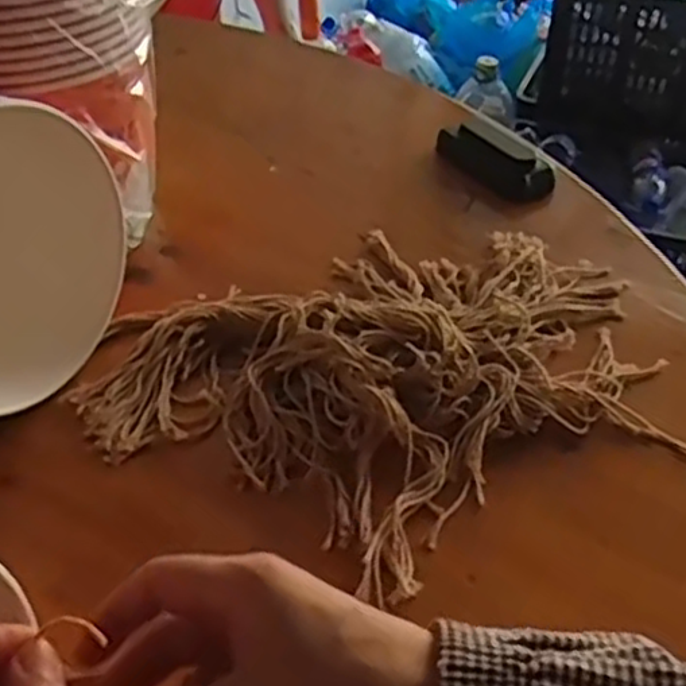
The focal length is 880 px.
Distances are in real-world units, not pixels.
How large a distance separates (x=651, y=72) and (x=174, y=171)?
50.79 inches

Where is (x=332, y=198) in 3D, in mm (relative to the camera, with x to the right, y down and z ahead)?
(-8, -112, 678)

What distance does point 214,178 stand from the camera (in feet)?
2.335

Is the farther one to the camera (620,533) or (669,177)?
(669,177)

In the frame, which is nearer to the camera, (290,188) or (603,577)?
(603,577)

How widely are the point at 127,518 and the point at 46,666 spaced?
146mm

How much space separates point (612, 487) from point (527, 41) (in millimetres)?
1831

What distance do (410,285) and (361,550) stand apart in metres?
0.201

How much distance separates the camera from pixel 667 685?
0.290m

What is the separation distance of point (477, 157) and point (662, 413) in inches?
11.51

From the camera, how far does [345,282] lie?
593mm

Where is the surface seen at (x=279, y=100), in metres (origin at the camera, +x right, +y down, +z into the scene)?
(-0.058, -0.224, 0.807)

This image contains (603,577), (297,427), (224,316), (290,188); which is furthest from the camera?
(290,188)

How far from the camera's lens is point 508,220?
64.6 cm

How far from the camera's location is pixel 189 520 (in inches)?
17.57

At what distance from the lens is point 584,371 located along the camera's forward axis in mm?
515

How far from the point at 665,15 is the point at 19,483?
1.514 m

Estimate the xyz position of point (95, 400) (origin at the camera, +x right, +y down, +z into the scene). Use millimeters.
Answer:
(-138, 32, 500)

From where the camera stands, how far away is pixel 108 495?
459 millimetres

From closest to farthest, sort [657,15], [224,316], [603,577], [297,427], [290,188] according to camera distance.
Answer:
[603,577] < [297,427] < [224,316] < [290,188] < [657,15]

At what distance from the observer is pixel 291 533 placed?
0.434 meters

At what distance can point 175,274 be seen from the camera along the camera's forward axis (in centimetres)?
60.5

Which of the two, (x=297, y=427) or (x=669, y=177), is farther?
(x=669, y=177)
